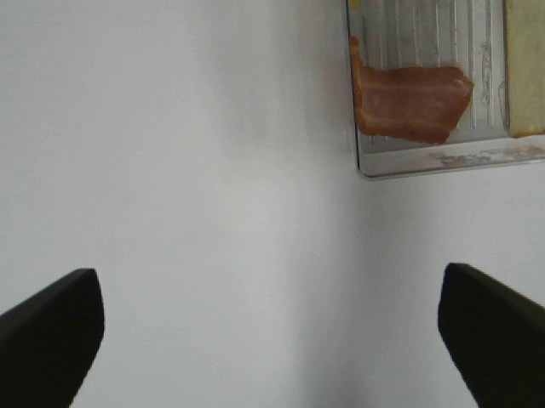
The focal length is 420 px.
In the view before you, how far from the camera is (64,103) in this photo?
30.6 cm

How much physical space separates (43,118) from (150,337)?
187 mm

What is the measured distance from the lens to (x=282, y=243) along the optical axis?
1.033 ft

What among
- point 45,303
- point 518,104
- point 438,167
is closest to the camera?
point 45,303

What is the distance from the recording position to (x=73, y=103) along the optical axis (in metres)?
0.31

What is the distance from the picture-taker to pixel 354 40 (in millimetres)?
275

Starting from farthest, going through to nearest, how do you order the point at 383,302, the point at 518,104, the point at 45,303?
the point at 383,302 → the point at 518,104 → the point at 45,303

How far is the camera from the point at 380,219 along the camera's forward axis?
0.30 metres

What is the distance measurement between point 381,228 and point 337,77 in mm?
112

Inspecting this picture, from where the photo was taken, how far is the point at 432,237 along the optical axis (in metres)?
0.30

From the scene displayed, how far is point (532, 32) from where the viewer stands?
0.24 metres

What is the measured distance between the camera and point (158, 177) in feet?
1.02

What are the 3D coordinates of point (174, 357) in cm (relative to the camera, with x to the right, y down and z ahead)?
(-7.8, 13.9, 34.2)

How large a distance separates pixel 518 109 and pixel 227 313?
0.25 metres

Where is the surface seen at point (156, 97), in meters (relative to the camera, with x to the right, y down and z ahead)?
(-0.082, -0.063, 0.300)

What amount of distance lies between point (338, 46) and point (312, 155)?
0.08 metres

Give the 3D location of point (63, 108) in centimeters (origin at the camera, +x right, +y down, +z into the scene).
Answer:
(-15.0, -5.6, 30.7)

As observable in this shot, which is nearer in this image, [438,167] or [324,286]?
[438,167]

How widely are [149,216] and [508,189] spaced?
258 millimetres

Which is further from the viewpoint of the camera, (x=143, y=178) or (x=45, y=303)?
(x=143, y=178)

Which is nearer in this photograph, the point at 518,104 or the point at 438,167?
the point at 518,104

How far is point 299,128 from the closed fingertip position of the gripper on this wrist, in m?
0.19

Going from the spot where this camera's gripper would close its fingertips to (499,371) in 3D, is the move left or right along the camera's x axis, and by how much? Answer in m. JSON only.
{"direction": "right", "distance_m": 0.051}

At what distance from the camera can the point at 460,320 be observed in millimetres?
111

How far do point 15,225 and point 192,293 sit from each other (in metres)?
0.15

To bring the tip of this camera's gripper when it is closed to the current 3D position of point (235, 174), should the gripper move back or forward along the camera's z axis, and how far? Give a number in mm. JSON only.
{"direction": "forward", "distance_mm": 186}

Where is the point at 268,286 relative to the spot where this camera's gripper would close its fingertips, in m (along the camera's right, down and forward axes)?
(-0.002, 0.046, 0.202)
